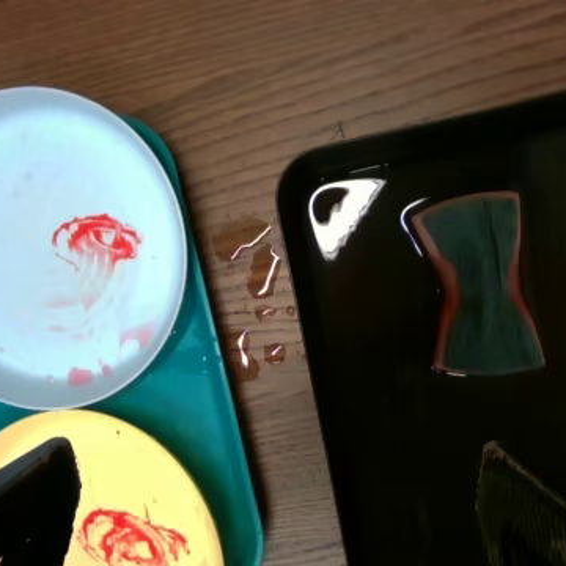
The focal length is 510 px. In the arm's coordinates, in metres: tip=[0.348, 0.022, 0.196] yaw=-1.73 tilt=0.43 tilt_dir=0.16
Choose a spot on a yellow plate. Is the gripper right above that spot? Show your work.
Yellow plate: at (142, 521)
Where the gripper would land: (327, 332)
Error right in the picture: about -0.109 m
Error up in the picture: about -0.114 m
Picture right, in the arm's axes = (cos(yaw), sin(yaw)) = (cos(-1.73), sin(-1.73)) = (-0.159, -0.987)
Picture up, in the arm's axes = (-sin(yaw), cos(yaw)) = (0.987, -0.159)
Move = error right * picture right + error up * picture up = -0.109 * (-0.159, -0.987) + (-0.114) * (0.987, -0.159) = (-0.095, 0.126) m
New position = tip + move = (0.348, 0.022) + (-0.095, 0.126) = (0.253, 0.148) m
Distance to move = sqrt((-0.095)^2 + 0.126^2) = 0.158 m
Lined up (within 0.02 m)? 0.158 >= 0.02, so no
